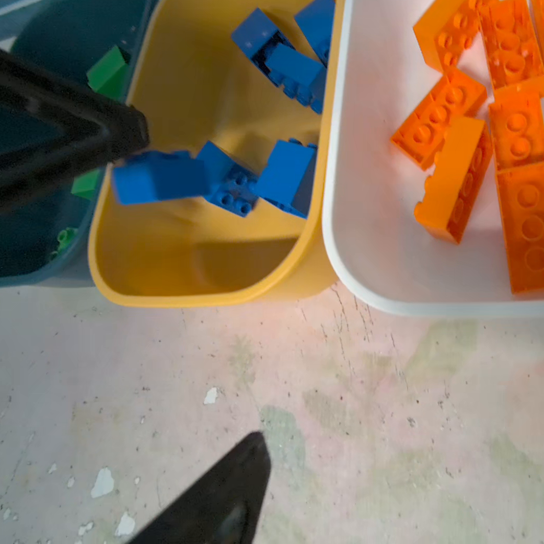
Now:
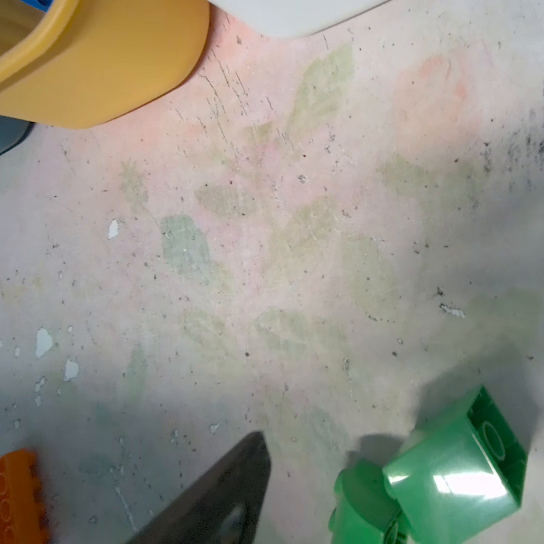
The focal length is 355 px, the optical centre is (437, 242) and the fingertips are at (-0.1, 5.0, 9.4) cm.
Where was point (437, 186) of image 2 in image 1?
[540, 480]
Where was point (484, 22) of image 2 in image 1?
out of view
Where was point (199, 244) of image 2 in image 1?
[296, 446]
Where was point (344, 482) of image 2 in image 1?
out of view
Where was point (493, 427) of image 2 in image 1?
out of view
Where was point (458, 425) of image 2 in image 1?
out of view
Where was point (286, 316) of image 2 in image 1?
out of view
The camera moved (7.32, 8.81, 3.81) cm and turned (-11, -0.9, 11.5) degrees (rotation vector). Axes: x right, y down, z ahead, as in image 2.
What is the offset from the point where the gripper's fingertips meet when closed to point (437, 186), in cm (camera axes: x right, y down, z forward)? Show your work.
In image 1: (540, 480)
Lens distortion: small, but non-square pixels can throw off triangulation
Estimated depth ≈ 15.8 cm
Right of the camera ≈ 0.0 cm
Down from the camera ≈ -2.3 cm
Offset = (right, down, depth) - fingertips = (0.0, -2.3, 15.8) - (-0.1, 5.0, 9.4) = (0.1, -7.3, 6.4) cm
Between the fingers? no
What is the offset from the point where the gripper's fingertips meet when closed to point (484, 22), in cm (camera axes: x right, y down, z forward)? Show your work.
In image 1: out of view, so can't triangulate
Estimated depth ≈ 15.4 cm
Right of the camera ≈ 2.0 cm
Down from the camera ≈ -9.0 cm
Offset = (right, down, depth) - fingertips = (2.0, -9.0, 15.4) - (-0.1, 5.0, 9.4) = (2.1, -14.0, 6.0) cm
Between the fingers? no
